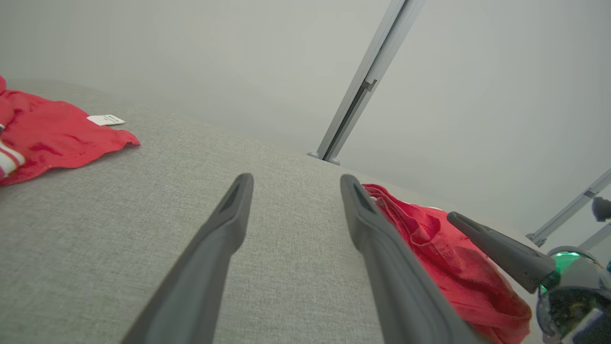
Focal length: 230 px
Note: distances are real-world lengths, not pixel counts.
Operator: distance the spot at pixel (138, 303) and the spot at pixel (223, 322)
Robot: 0.054 m
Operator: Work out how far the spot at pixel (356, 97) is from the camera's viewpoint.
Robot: 0.667 m
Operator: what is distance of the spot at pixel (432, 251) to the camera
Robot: 0.221 m
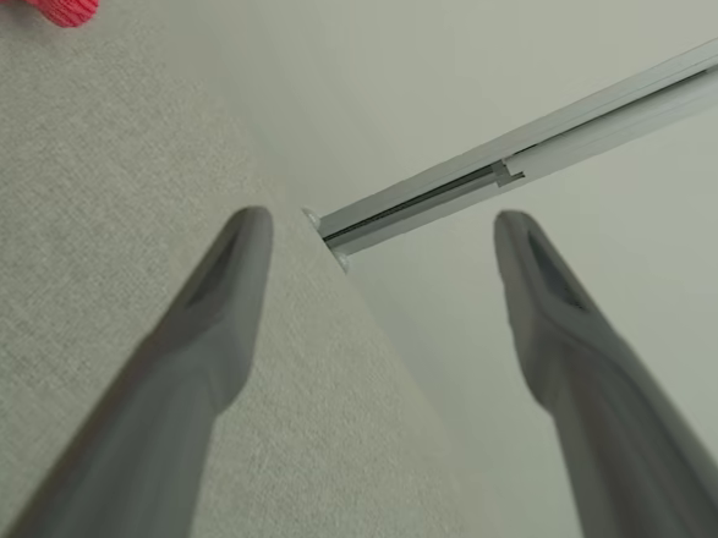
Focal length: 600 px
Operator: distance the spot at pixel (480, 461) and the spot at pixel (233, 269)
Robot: 0.975 m
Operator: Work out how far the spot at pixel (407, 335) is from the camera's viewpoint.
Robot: 0.877 m
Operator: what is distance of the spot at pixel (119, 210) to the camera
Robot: 0.262 m
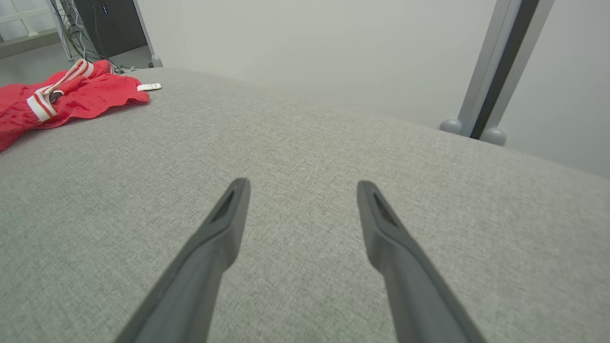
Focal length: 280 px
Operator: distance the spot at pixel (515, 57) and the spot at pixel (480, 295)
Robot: 0.466 m
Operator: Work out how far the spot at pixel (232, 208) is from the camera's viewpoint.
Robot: 0.088 m
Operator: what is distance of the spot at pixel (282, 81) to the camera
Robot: 0.714 m
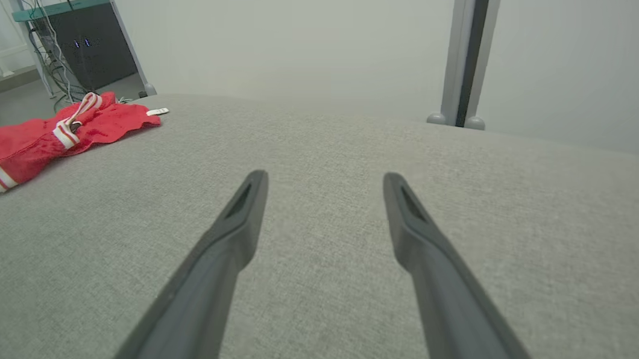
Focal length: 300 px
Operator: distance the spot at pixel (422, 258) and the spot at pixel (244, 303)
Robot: 0.140 m
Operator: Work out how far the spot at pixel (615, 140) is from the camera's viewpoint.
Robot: 0.490 m
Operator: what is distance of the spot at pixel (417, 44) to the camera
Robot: 0.560 m
